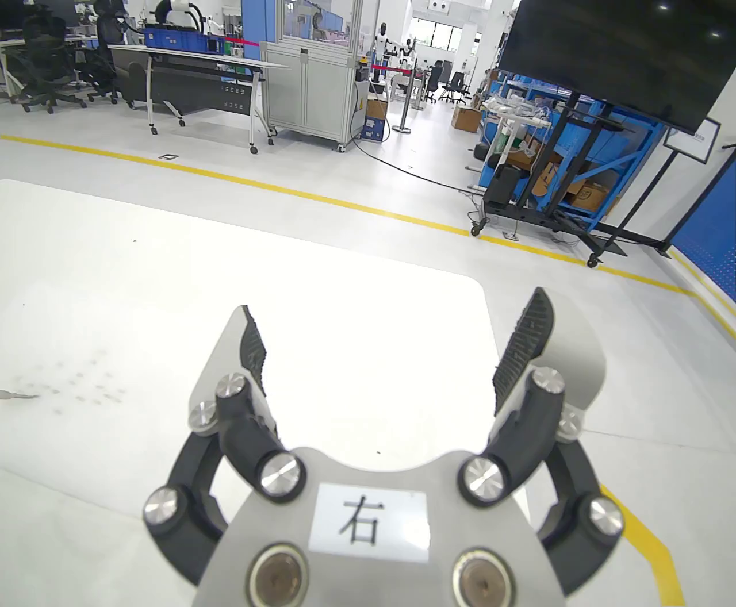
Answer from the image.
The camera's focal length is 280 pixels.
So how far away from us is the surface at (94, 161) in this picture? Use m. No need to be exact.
2.2 meters
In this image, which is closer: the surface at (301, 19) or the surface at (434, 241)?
The surface at (434, 241)
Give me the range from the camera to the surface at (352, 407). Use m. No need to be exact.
0.3 meters
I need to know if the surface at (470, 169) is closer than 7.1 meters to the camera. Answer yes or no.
Yes
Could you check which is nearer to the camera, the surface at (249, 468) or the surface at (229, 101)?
The surface at (249, 468)
